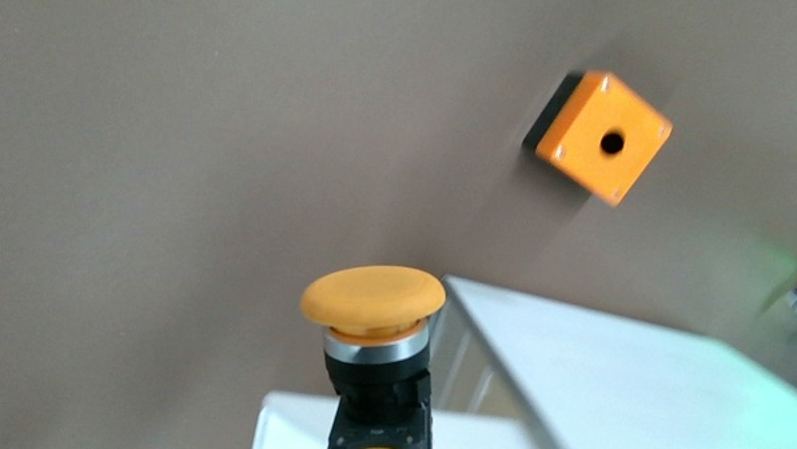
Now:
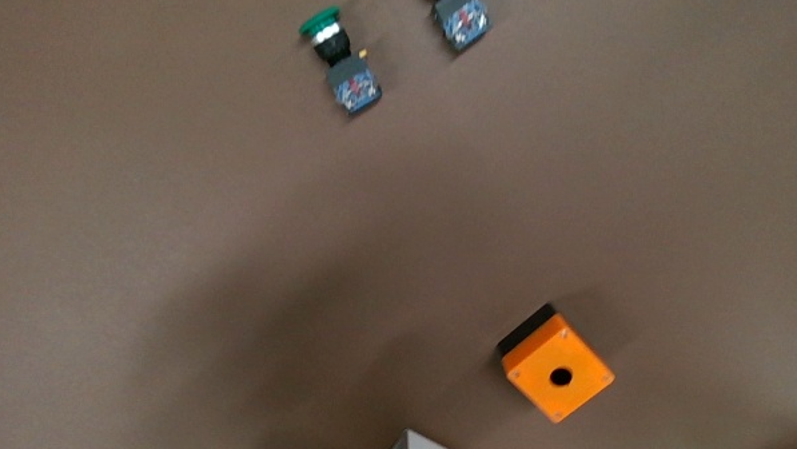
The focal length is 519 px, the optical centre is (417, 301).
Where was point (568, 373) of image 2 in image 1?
[619, 136]
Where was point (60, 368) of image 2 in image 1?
[16, 318]
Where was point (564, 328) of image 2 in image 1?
[603, 79]
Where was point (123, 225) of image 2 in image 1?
[29, 100]
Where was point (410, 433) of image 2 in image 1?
[451, 279]
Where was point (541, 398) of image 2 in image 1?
[594, 178]
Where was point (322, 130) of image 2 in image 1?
out of view
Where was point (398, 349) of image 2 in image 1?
[413, 179]
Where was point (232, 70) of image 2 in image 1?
out of view
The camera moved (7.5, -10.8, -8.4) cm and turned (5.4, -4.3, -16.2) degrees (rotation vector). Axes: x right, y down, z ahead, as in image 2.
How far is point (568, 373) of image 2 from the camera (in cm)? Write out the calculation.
In image 1: (619, 136)
Lens distortion: small
Without the rotation = (619, 136) rotated by (-5.4, 4.3, 16.2) degrees = (693, 252)
Disparity in x = 693 - 568 = 125 px
Pixels from centre = 693 - 417 = 276 px
Depth = (focal length * move right - pixels from centre * move ahead) / disparity = (519 * 7.5 - 276 * (-8.4)) / 125 = (3892.5 - (-2318.4)) / 125 = 6210.9 / 125 = 49.7 cm
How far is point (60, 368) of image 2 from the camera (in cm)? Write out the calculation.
In image 1: (16, 318)
Lens distortion: small
Without the rotation = (16, 318) rotated by (-5.4, 4.3, 16.2) degrees = (79, 263)
Disparity in y = 263 - 368 = -105 px
Pixels from centre = 263 - 301 = -38 px
Depth = (focal length * move down - pixels from centre * move ahead) / disparity = (519 * (-10.8) - (-38) * (-8.4)) / (-105) = (-5605.2 - 319.2) / (-105) = -5924.4 / (-105) = 56.4 cm
